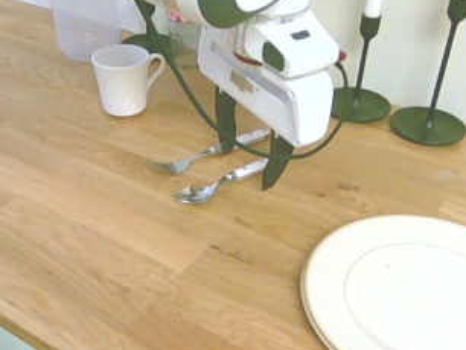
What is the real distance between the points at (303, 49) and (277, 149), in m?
0.13
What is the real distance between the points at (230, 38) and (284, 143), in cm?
12.9
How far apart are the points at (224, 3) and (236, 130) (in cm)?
27.9
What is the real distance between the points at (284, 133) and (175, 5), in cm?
19.0
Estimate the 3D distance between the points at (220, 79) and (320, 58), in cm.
15.8
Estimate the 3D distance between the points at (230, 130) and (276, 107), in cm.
13.0
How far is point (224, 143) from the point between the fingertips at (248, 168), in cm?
4.5
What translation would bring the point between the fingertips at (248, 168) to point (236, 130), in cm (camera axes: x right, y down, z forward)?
-1.5, -4.9, 0.6
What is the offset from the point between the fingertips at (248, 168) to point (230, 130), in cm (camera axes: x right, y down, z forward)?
-2.3, -4.8, 0.0
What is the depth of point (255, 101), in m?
0.66
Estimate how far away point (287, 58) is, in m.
0.56
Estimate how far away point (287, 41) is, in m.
0.57
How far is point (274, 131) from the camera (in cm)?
65.8
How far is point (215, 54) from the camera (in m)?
0.69
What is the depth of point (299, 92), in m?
0.58
